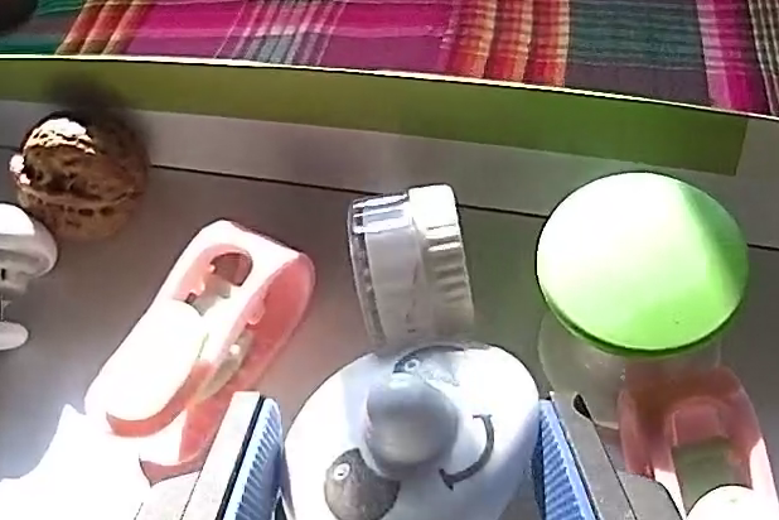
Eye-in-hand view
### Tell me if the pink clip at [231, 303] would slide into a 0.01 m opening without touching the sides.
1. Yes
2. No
2

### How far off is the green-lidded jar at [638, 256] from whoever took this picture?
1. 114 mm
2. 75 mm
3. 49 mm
1

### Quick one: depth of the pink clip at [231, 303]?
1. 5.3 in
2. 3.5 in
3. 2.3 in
1

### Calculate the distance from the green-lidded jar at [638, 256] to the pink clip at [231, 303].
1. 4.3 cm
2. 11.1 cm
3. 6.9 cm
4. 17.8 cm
3

